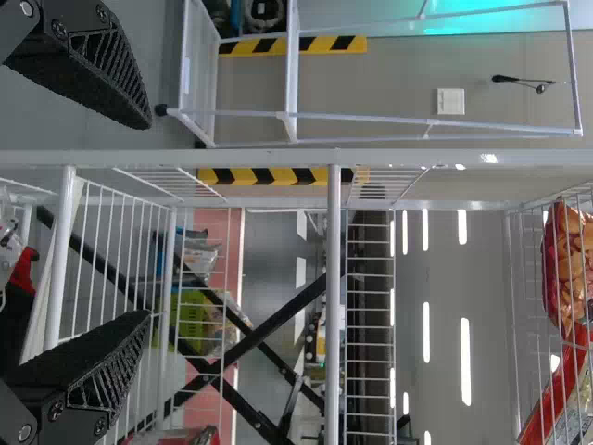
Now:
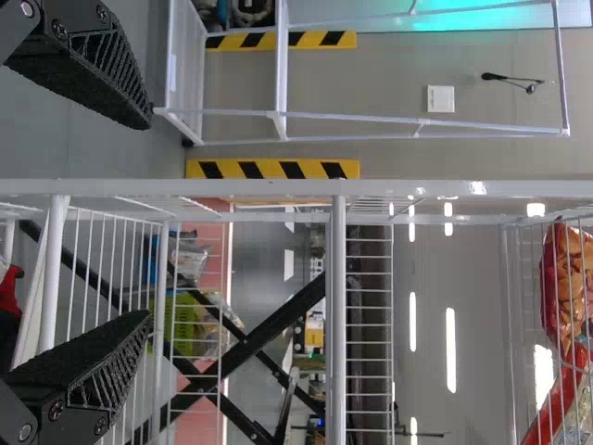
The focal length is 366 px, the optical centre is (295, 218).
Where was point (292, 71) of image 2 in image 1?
[303, 75]
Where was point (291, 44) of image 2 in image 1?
[302, 48]
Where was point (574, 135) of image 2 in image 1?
[587, 136]
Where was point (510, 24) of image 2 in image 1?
[522, 27]
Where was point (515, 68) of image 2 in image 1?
[527, 69]
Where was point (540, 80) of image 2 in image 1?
[551, 80]
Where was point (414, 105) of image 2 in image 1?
[425, 108]
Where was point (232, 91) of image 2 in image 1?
[244, 94]
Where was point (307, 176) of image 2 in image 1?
[316, 178]
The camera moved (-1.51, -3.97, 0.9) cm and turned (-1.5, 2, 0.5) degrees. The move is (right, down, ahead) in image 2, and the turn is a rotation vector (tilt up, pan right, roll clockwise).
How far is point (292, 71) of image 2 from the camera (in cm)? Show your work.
Same point in image 1: (303, 75)
Lens distortion: small
Corrected for the turn = (303, 75) rotated by (1.5, -2, -0.5) degrees = (289, 64)
Shift in y = 64 - 71 = -7 px, too small to triangulate
Estimated depth ≈ 170.2 cm
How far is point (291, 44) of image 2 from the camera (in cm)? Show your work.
Same point in image 1: (302, 48)
Lens distortion: small
Corrected for the turn = (302, 48) rotated by (1.5, -2, -0.5) degrees = (288, 36)
Shift in y = 36 - 44 = -8 px, too small to triangulate
Estimated depth ≈ 172.6 cm
